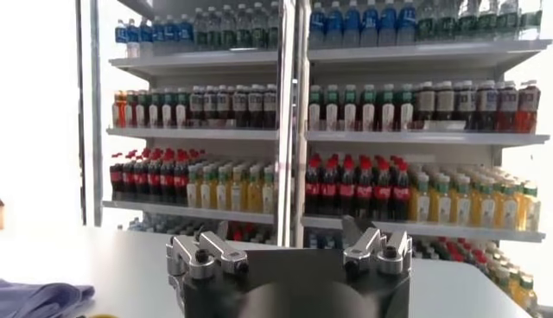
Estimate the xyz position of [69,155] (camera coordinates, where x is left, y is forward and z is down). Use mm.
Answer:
(1681, 2273, -51)

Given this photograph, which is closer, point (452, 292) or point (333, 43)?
point (452, 292)

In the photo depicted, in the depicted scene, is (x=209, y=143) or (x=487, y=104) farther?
(x=209, y=143)

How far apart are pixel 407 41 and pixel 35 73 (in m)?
2.730

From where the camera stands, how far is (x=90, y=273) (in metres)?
0.550

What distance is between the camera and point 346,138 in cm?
115.8

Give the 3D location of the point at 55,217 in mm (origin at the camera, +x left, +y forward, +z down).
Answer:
(1850, 2346, 454)

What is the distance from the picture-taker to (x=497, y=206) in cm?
105.0

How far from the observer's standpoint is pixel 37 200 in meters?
2.376

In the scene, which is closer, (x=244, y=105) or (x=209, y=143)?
(x=244, y=105)

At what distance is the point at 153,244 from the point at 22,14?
271.2cm

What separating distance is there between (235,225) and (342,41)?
0.980 metres

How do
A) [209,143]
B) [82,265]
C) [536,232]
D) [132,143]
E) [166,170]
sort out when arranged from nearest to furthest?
[82,265] < [536,232] < [166,170] < [209,143] < [132,143]

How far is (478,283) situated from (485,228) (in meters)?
0.642

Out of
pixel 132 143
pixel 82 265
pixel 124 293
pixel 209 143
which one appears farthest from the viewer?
pixel 132 143

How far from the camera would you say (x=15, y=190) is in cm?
241.9

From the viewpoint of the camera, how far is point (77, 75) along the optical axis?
4.329 ft

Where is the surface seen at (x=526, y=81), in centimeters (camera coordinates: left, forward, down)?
(-90.4, 104.1, -29.5)

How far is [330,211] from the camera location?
119.4 cm

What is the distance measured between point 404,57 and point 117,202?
4.784 ft

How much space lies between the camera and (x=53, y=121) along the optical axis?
2.283 m

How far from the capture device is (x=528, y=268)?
1.065m

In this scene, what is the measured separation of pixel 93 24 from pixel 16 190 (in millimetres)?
1781
